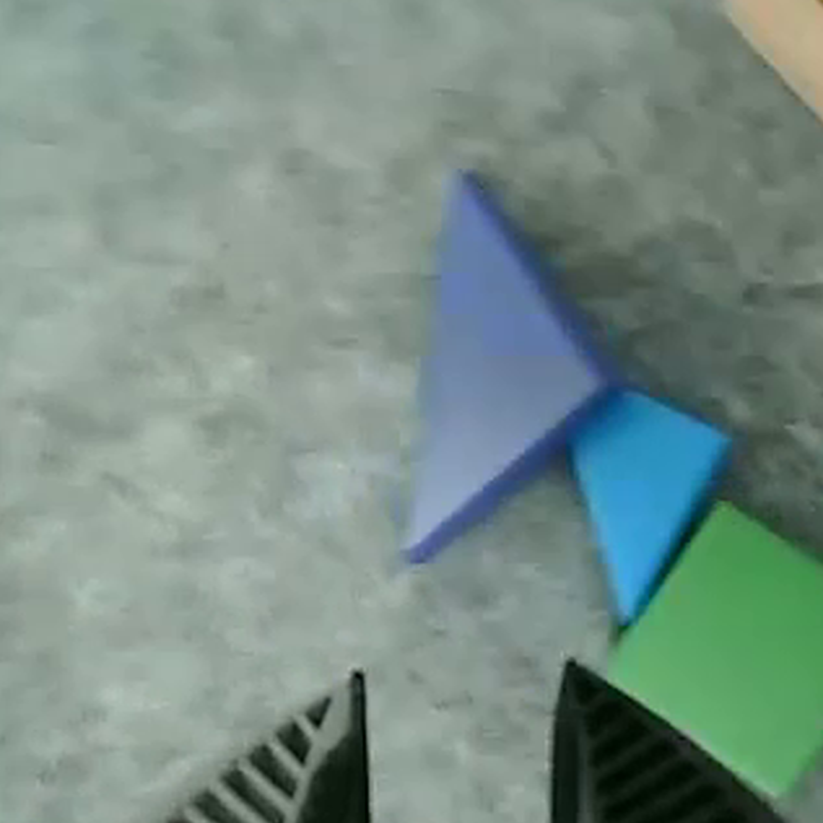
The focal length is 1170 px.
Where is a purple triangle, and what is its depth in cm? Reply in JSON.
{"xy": [497, 377], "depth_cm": 19.6}
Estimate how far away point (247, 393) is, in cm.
22.0
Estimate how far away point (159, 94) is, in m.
0.227
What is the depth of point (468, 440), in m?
0.197
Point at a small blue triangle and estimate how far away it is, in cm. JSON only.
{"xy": [645, 484], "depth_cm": 19.5}
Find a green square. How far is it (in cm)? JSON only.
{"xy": [756, 647], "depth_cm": 18.7}
